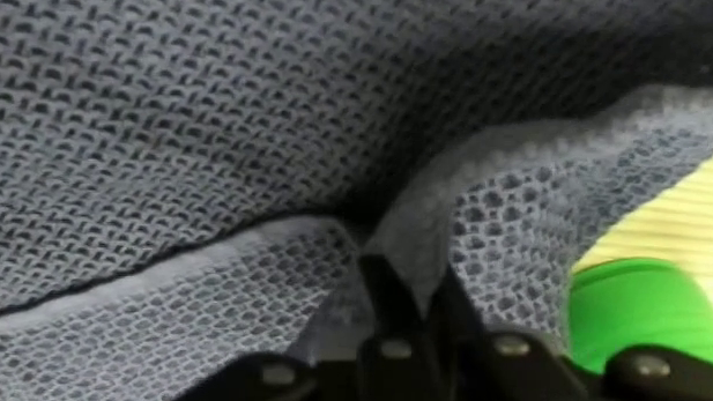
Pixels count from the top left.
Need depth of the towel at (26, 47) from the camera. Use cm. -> approximately 17.2 centimeters
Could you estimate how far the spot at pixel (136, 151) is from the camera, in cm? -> approximately 19.5 centimeters
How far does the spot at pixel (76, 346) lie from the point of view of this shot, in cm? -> approximately 24.5 centimeters
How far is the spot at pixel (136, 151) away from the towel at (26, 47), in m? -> approximately 0.036 meters
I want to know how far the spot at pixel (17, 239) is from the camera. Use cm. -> approximately 21.2 centimeters
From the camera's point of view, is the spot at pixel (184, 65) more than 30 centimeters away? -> no
